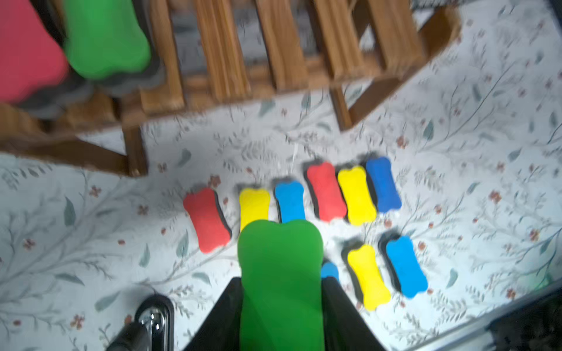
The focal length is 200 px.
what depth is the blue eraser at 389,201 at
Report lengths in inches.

10.2

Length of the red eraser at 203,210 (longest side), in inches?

2.6

